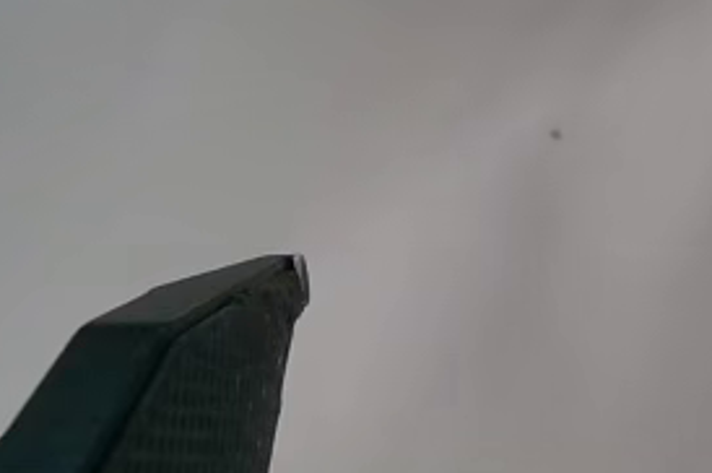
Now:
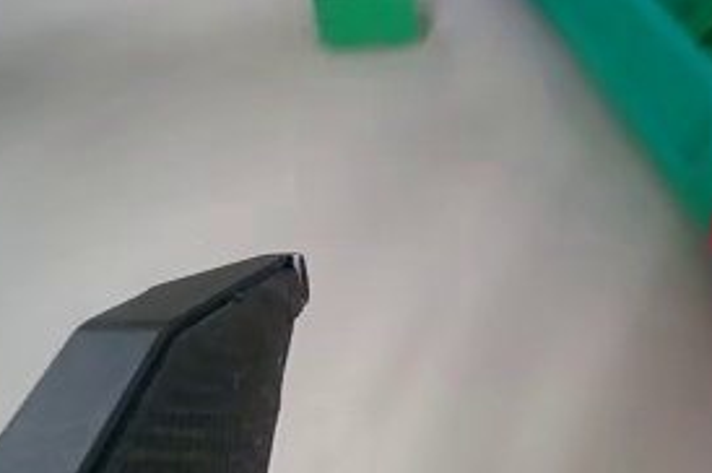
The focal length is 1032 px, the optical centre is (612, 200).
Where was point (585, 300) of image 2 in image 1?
out of view
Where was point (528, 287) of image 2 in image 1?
out of view
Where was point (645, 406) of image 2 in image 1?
out of view
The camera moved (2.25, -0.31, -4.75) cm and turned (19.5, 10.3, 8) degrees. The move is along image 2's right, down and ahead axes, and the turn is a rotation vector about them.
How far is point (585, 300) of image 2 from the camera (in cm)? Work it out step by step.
Same point in image 1: out of view, so can't triangulate
Depth: about 25.8 cm
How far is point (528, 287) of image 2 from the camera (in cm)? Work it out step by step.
Same point in image 1: out of view, so can't triangulate
Depth: about 26.1 cm
